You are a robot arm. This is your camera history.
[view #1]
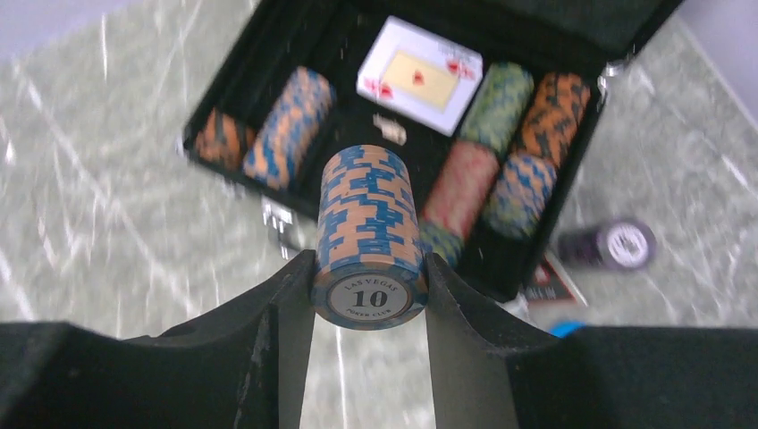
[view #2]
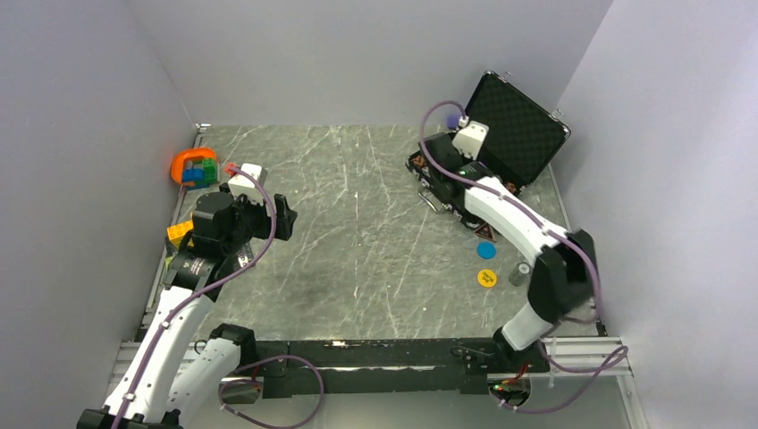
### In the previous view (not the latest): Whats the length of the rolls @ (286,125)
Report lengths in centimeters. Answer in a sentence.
That's around 9.7 centimeters.

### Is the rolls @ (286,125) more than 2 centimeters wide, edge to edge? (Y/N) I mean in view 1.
Y

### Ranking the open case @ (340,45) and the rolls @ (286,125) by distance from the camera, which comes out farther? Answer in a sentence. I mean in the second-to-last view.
I'd go with the open case.

